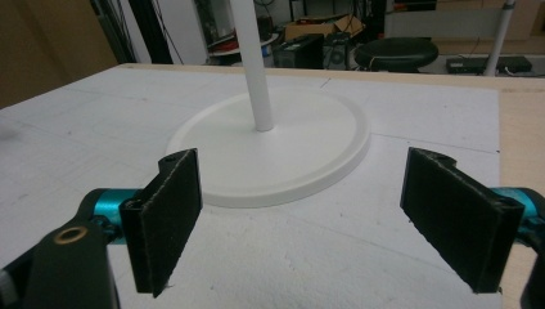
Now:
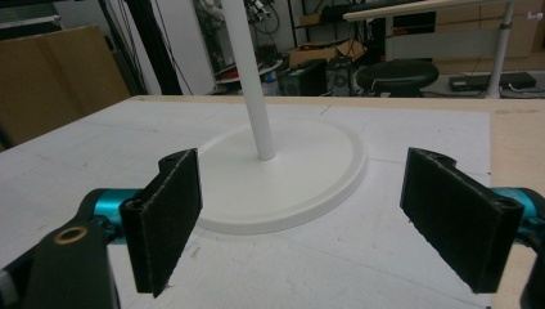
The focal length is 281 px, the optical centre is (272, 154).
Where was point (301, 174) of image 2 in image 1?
[301, 147]
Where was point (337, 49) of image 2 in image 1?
[335, 24]
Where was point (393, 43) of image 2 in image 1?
[393, 20]
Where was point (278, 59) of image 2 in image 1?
[273, 33]
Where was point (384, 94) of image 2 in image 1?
[383, 72]
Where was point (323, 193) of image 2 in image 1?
[325, 167]
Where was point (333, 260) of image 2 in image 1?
[335, 236]
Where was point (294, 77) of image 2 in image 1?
[290, 52]
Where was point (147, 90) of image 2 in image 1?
[135, 59]
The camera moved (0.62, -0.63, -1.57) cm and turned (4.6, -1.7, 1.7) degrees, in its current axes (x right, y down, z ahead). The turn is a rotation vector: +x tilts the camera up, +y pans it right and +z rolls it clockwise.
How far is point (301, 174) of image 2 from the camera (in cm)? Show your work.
In image 1: (301, 147)
Lens distortion: small
Without the rotation = (301, 147) rotated by (-4.6, 1.7, -1.7) degrees = (310, 169)
Disparity in x = 310 − 301 = 9 px, too small to triangulate
Estimated depth ≈ 26.3 cm
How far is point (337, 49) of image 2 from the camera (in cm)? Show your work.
In image 1: (335, 24)
Lens distortion: small
Without the rotation = (335, 24) rotated by (-4.6, 1.7, -1.7) degrees = (338, 48)
Disparity in x = 338 − 337 = 1 px, too small to triangulate
Estimated depth ≈ 217.7 cm
